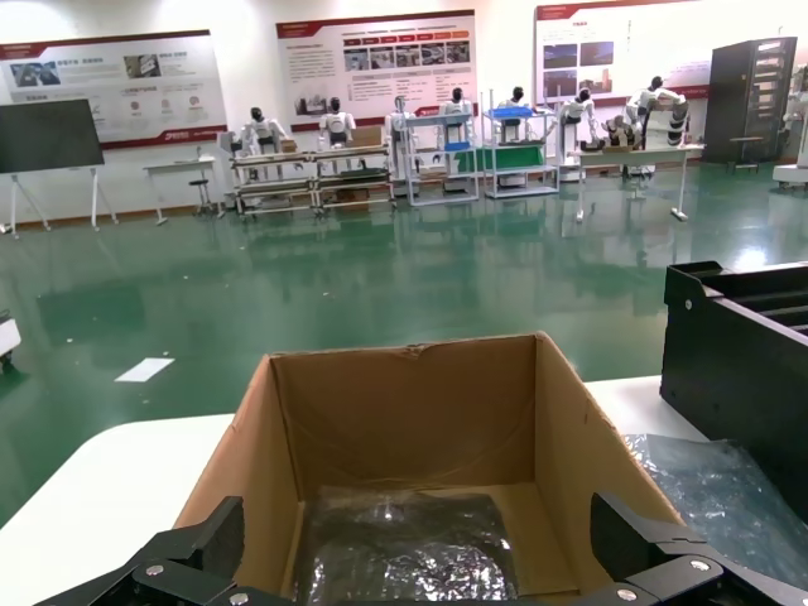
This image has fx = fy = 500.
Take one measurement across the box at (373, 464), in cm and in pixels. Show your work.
True span ≈ 24.2 cm
Edges: (209, 462), (640, 469)
Span in the image = √((640 − 209)² + (469 − 462)²) = 431 px
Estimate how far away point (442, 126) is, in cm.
646.6
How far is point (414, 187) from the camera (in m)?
6.497
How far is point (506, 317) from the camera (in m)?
2.976
